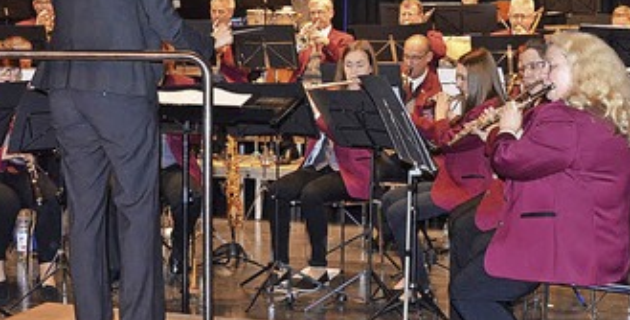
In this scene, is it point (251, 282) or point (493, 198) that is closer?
point (493, 198)

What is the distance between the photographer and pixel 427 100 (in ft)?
23.6

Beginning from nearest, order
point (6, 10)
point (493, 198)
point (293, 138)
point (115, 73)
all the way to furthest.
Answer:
point (115, 73), point (493, 198), point (293, 138), point (6, 10)

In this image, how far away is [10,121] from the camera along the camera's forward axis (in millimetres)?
5942

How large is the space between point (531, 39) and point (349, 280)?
1.79 meters

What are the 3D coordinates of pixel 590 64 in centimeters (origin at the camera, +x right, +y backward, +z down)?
(101, -448, -35)

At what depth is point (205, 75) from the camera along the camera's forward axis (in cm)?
397

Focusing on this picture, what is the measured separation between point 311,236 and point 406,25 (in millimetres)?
2306

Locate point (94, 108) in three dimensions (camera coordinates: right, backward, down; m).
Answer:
(-0.74, -4.22, -0.18)

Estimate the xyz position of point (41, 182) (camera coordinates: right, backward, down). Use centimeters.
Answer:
(-151, -697, 13)

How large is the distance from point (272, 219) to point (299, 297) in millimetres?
546

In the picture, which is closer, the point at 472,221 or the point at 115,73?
the point at 115,73

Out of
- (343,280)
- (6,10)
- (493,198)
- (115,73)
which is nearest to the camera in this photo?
(115,73)

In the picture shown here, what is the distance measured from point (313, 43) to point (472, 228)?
4368mm

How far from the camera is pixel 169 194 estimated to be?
22.7 feet

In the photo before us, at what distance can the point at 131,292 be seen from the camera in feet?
14.4

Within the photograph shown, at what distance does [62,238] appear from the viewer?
6788 mm

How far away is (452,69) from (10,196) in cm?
305

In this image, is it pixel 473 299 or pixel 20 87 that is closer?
pixel 473 299

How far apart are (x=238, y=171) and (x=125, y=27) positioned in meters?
3.55

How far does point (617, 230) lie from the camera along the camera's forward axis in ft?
14.8

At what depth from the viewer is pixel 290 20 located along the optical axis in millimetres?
11670

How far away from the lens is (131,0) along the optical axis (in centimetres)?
419
